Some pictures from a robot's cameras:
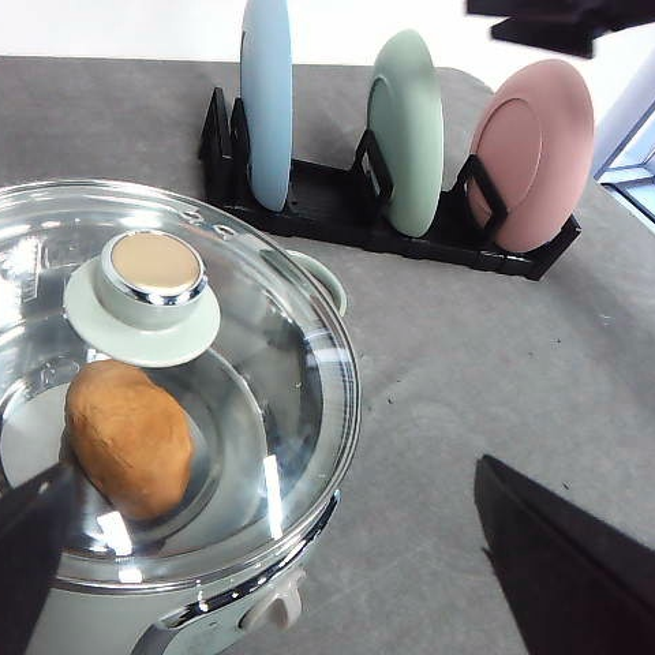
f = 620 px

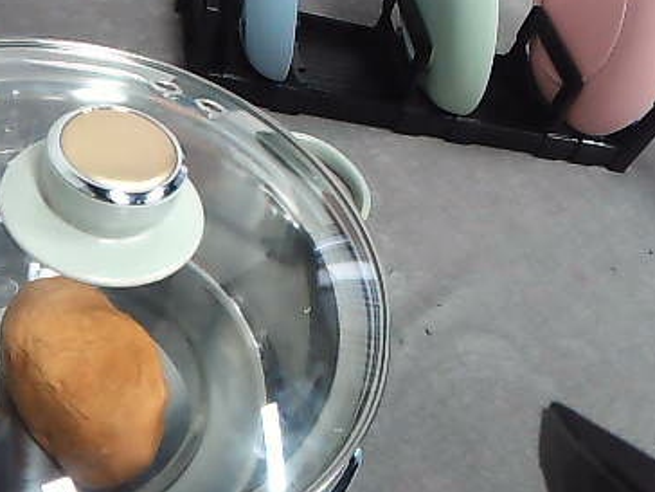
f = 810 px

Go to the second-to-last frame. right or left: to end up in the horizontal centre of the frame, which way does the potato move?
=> Right
